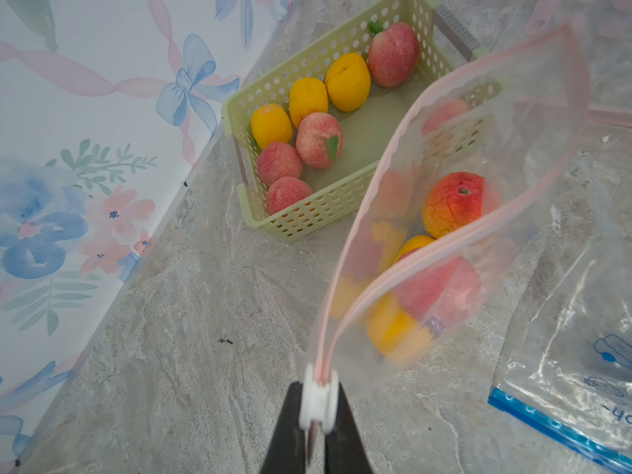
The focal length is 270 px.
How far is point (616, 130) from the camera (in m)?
0.280
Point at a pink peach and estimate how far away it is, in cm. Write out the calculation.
Pixel: (280, 162)
Edge pixels: (256, 168), (299, 156)
Span in the image = √((299 - 256)² + (168 - 156)²) = 45 px
True span ≈ 6.0 cm
Depth = focal length · true span / span in the image = 270 · 6.0 / 45 = 36.0 cm
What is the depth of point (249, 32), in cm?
51.4
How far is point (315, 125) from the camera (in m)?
0.336
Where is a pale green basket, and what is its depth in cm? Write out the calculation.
Pixel: (340, 183)
Edge pixels: (237, 189), (473, 36)
Span in the image = √((473 - 237)² + (189 - 36)²) = 281 px
True span ≈ 29.9 cm
Depth = focal length · true span / span in the image = 270 · 29.9 / 281 = 28.7 cm
